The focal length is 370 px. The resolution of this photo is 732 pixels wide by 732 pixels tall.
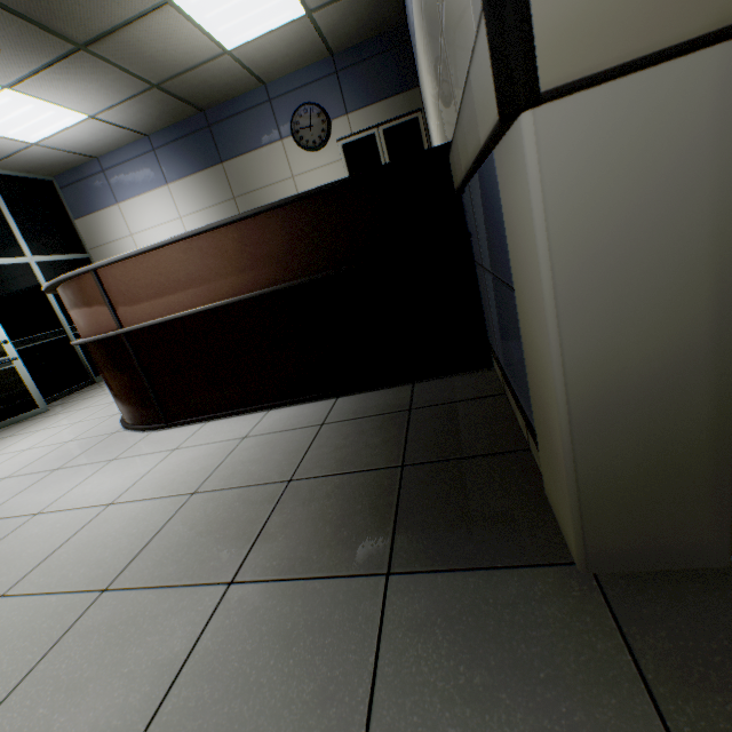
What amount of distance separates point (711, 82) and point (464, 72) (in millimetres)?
884

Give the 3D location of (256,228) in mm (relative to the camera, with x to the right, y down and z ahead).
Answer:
(-630, -794, 2109)

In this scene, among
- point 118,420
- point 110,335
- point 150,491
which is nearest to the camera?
point 150,491

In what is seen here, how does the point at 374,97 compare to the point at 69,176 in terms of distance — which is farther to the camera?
the point at 69,176

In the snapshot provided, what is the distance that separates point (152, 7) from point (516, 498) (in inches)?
188

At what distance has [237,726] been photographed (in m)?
0.75

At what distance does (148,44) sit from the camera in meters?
3.64

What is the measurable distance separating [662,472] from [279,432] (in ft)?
5.74

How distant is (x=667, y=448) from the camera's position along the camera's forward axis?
722 millimetres

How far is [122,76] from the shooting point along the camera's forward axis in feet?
13.1

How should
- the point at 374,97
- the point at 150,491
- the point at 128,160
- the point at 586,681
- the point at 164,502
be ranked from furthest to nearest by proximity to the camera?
the point at 128,160, the point at 374,97, the point at 150,491, the point at 164,502, the point at 586,681

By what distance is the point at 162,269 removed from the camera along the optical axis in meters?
2.30

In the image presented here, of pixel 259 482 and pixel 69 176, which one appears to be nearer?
pixel 259 482

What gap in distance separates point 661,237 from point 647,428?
1.17ft

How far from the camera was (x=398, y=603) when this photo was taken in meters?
0.91

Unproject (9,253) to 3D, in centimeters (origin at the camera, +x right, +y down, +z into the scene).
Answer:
(-505, -160, 519)

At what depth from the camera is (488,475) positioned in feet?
4.17

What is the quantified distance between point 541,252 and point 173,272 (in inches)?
89.5

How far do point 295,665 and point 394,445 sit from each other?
0.90 metres

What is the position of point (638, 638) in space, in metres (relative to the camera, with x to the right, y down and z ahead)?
(0.53, 0.53, 0.71)

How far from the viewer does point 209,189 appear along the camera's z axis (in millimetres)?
5652

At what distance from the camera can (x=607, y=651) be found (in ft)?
2.30

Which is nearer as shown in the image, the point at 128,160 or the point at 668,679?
the point at 668,679
